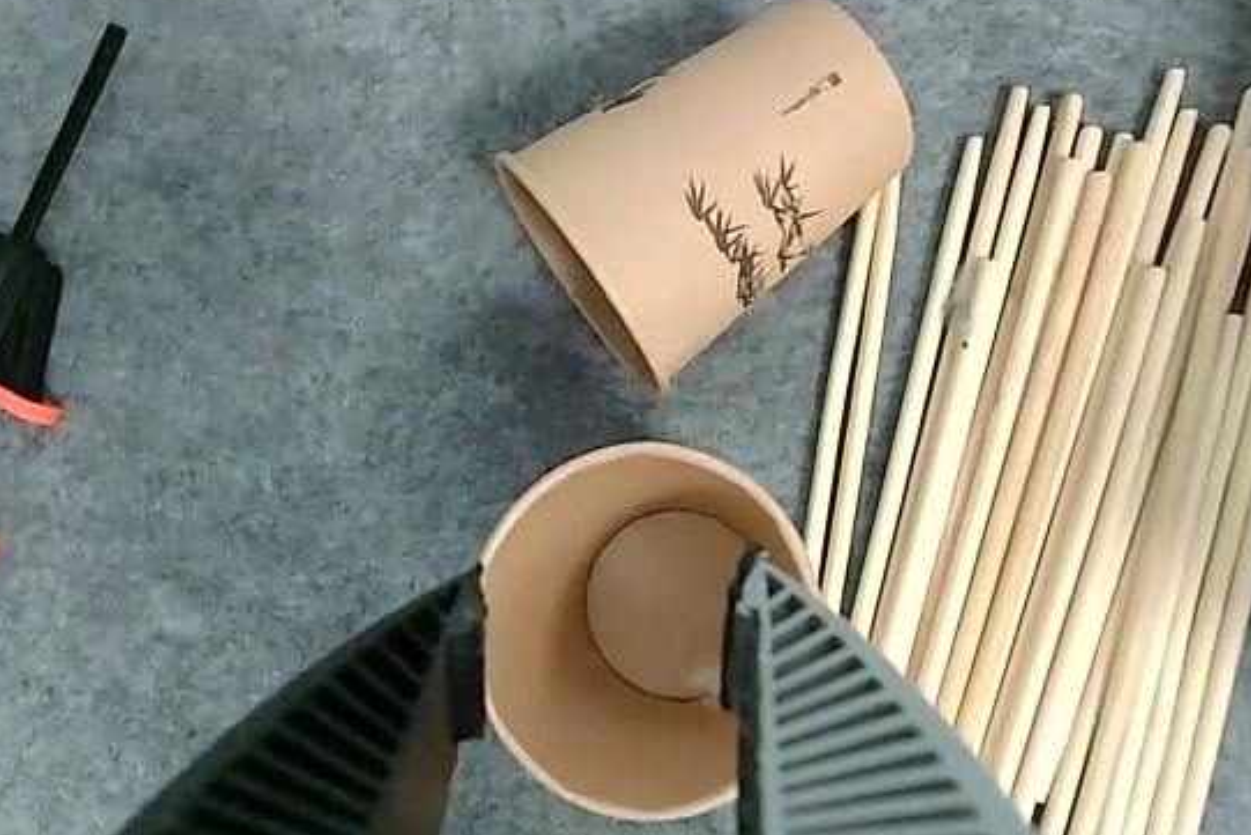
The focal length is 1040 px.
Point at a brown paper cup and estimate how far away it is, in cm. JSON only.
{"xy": [674, 202], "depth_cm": 24.1}
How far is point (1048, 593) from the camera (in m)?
0.269
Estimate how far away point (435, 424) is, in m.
0.315
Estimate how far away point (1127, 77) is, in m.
0.281
